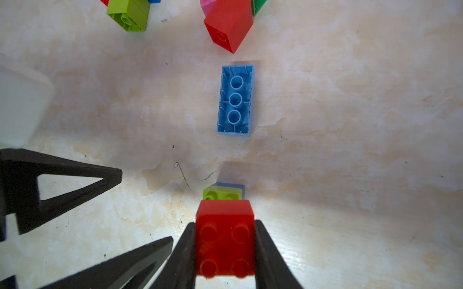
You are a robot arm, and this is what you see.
Question: Could you figure out which of the green brick at (129, 12) and the long blue plastic brick at (235, 103) is farther away? Format: JSON
Answer: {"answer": "green brick"}

Question: 46 mm wide hole, the long blue plastic brick at (235, 103) pass or not
Format: JSON
Answer: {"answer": true}

